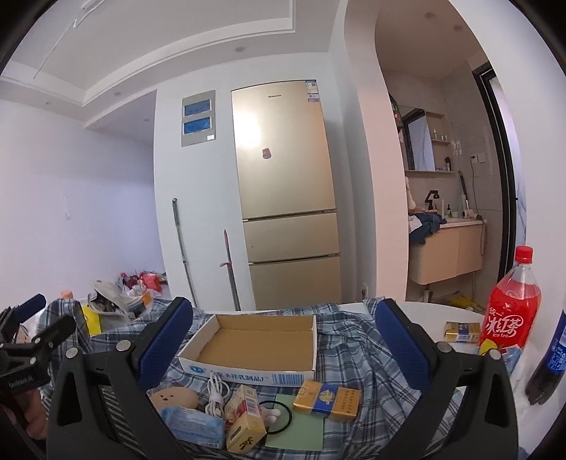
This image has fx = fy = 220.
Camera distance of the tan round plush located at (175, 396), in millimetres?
~225 millimetres
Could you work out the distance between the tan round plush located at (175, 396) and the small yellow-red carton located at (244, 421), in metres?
~0.129 metres
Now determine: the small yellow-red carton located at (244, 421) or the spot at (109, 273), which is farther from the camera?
the spot at (109, 273)
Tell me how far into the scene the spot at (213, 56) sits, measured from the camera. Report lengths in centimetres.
~139.5 centimetres
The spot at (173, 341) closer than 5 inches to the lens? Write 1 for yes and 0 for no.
1
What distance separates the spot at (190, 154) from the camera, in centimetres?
~166.3 centimetres
